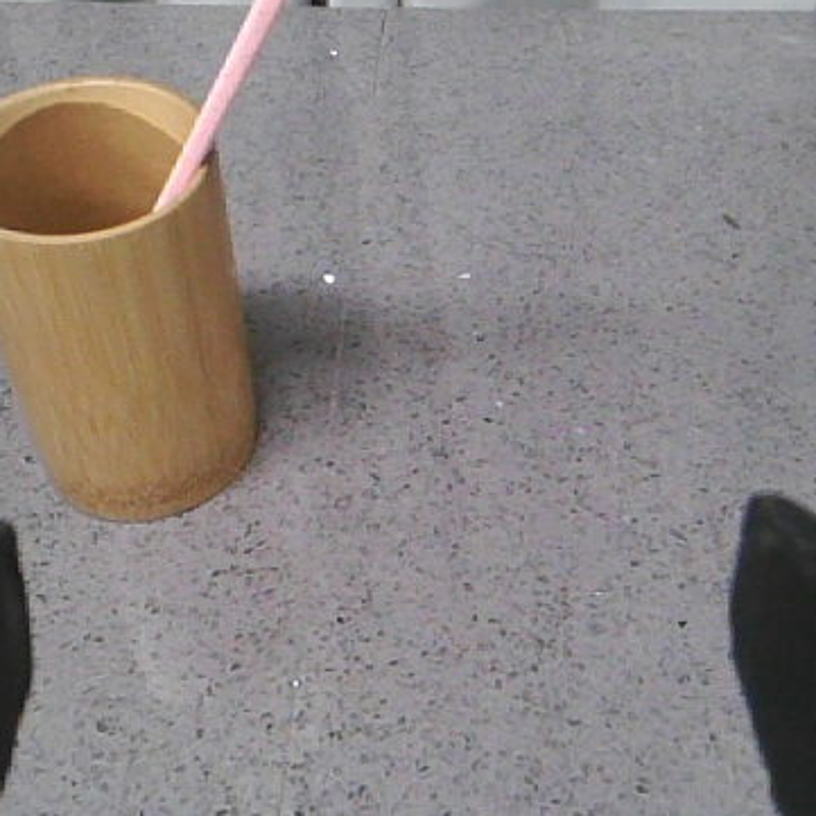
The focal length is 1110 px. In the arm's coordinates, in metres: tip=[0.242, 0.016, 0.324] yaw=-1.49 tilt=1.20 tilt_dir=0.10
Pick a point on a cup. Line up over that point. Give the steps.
Cup: pixel (111, 297)
Spot straight below the gripper: below the picture
Error right in the picture ~ -0.083 m
Error up in the picture ~ 0.163 m
Picture right, in the arm's axes = (cos(yaw), sin(yaw)) = (cos(-1.49), sin(-1.49)) = (0.081, -0.997)
Picture up, in the arm's axes = (-sin(yaw), cos(yaw)) = (0.997, 0.081)
Move = error right * picture right + error up * picture up = -0.083 * (0.081, -0.997) + 0.163 * (0.997, 0.081) = (0.156, 0.096) m
New position = tip + move = (0.242, 0.016) + (0.156, 0.096) = (0.398, 0.112) m
Length of the move = sqrt(0.156**2 + 0.096**2) = 0.183 m
Lined up to begin with (within 0.02 m)? 0.183 >= 0.02, so no
